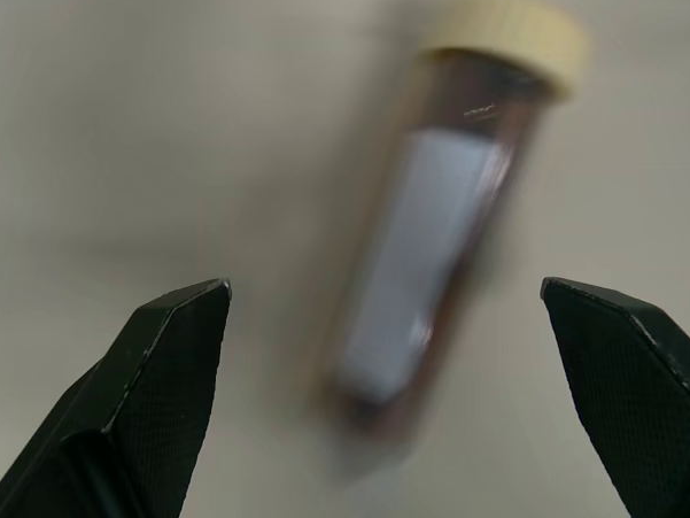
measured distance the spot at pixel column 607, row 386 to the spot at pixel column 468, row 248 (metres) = 0.036
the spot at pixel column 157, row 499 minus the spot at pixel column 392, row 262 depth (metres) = -0.032
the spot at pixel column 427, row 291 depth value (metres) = 0.098
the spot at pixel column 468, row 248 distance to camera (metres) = 0.097
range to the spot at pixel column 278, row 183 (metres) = 0.113
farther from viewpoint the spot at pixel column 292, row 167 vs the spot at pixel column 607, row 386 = spot at pixel column 292, row 167
